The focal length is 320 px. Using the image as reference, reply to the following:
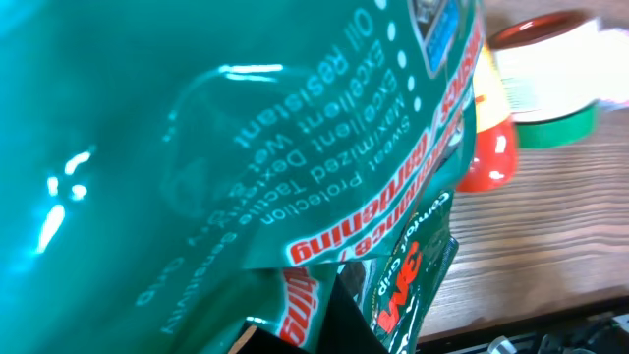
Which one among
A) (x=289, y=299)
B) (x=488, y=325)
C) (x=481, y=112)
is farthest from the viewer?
(x=488, y=325)

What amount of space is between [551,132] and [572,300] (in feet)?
1.06

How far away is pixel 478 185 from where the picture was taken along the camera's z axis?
0.24 meters

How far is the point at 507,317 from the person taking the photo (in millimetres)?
398

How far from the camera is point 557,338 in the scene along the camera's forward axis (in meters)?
0.40

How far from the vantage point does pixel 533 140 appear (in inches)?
9.49

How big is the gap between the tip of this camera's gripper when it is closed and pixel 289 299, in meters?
0.03

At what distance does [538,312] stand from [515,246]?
12.9 centimetres

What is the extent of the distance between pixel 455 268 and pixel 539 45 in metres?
0.23

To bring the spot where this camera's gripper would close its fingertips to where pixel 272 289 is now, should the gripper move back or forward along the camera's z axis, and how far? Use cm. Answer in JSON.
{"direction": "back", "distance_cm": 2.7}

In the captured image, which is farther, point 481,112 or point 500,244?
point 500,244

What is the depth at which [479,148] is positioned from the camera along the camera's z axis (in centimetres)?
22.5

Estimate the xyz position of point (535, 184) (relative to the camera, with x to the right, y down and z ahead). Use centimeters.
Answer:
(23.3, 0.7, 33.5)

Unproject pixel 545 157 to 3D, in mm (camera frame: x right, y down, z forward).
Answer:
(238, -20, 326)

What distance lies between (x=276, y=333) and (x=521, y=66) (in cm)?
24.6

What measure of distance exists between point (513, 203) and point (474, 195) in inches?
2.15

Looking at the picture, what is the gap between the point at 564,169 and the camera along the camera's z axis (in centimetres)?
33.9

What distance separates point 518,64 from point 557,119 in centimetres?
5.1

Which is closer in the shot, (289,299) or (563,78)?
(289,299)

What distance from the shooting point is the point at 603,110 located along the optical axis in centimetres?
32.5

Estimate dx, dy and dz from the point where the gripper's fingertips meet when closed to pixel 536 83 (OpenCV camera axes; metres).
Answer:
(0.156, -0.100, 0.126)

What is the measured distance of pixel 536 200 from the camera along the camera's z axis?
0.34m

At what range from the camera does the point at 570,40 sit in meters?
0.21

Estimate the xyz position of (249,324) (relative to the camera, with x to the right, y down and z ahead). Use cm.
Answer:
(-1.3, 2.9, 6.3)

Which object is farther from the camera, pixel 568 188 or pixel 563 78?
pixel 568 188

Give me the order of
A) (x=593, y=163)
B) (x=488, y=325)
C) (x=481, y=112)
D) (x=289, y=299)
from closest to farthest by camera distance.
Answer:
1. (x=289, y=299)
2. (x=481, y=112)
3. (x=593, y=163)
4. (x=488, y=325)

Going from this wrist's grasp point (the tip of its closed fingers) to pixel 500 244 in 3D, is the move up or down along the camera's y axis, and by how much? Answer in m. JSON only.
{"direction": "down", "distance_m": 0.040}
